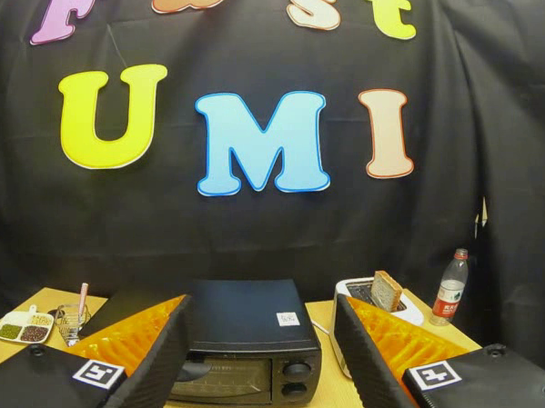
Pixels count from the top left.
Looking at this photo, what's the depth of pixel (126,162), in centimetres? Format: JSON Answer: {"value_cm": 68.2}
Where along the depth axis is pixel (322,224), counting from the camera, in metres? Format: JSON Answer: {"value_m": 0.837}
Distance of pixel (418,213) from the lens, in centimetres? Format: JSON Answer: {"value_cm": 89.4}
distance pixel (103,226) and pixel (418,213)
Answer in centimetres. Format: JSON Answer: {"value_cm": 94.0}
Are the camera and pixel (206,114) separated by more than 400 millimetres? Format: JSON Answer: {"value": true}
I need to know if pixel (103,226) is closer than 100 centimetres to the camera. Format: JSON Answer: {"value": true}
